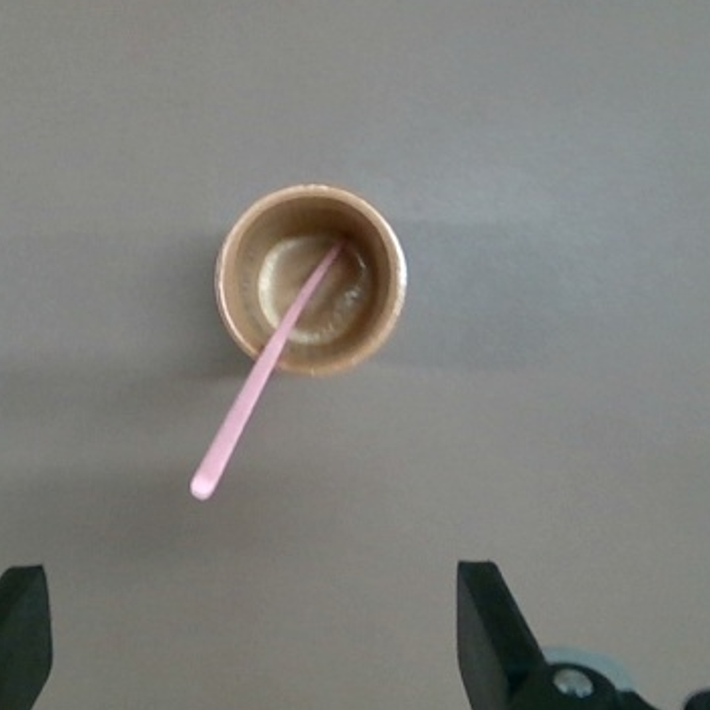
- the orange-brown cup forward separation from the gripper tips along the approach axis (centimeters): 26.1
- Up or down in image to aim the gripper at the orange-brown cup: up
